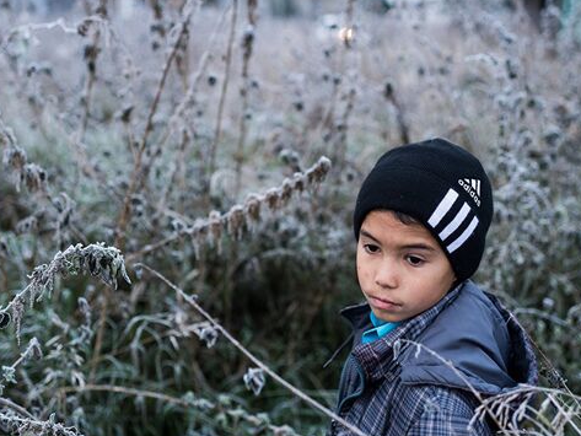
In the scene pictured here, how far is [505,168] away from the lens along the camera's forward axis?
3.21m

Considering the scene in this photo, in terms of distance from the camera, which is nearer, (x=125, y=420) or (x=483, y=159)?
(x=125, y=420)

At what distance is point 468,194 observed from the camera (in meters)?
1.84

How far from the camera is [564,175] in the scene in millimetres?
4142

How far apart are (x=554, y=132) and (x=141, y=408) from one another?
2.21 meters

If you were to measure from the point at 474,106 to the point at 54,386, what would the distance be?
3745 millimetres

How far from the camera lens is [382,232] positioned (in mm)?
1827

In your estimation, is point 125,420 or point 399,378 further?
point 125,420

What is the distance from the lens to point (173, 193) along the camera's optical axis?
375cm

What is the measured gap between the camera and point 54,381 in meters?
2.52

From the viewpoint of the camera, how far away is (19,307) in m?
1.74

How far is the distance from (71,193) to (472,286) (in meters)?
2.37

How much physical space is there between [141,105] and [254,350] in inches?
81.6

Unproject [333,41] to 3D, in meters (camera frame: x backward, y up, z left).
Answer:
(-3.92, 0.96, -0.23)

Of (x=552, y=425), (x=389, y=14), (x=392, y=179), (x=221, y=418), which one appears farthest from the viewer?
(x=389, y=14)

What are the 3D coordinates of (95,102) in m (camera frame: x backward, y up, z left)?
(-5.99, 0.96, 1.62)

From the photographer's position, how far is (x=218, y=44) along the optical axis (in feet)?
12.6

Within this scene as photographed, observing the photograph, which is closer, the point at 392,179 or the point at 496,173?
the point at 392,179

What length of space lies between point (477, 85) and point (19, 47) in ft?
9.17

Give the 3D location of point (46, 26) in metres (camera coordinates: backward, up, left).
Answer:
(-2.45, 0.65, 0.83)

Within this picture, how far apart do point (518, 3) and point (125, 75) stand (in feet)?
7.40

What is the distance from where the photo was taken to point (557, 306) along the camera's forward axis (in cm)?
379

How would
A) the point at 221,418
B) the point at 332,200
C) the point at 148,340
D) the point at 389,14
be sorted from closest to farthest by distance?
1. the point at 221,418
2. the point at 148,340
3. the point at 332,200
4. the point at 389,14
